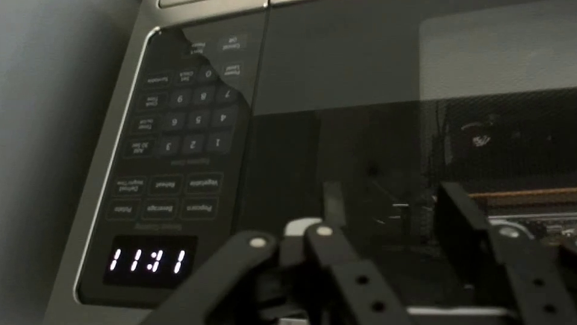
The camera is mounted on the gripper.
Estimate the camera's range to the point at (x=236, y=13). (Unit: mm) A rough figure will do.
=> That's 280 millimeters.
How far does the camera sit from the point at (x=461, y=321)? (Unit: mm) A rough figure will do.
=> Depth: 91 millimeters.
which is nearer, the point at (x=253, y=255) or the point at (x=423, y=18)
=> Should be the point at (x=253, y=255).
